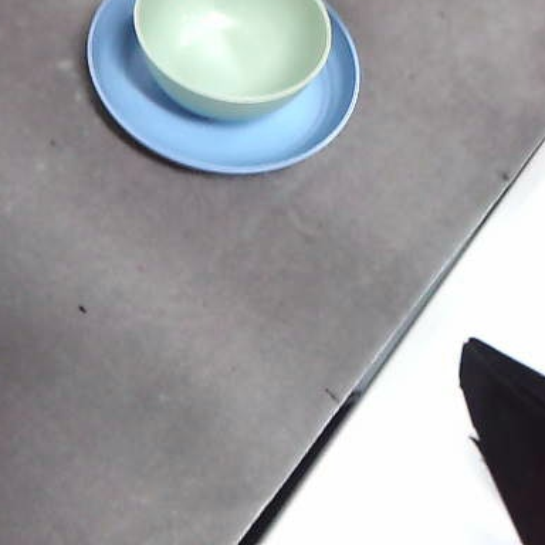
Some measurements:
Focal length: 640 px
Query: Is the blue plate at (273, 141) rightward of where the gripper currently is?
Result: yes
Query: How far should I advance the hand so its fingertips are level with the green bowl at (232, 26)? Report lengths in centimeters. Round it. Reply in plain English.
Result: Along the tool axis, the green bowl at (232, 26) sits beyond the tool tip by 42 centimeters.
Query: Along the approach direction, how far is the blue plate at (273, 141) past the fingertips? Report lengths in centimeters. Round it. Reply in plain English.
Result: Ignoring sideways offset, the blue plate at (273, 141) is ahead of the fingertips along the gripper's pointing direction by 35 centimeters.
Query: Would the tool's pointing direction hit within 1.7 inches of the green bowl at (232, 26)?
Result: yes
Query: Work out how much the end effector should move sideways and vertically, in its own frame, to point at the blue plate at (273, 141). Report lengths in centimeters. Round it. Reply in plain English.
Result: To center the blue plate at (273, 141) on the tool axis, the gripper moves 3 centimeters right and 5 centimeters down.
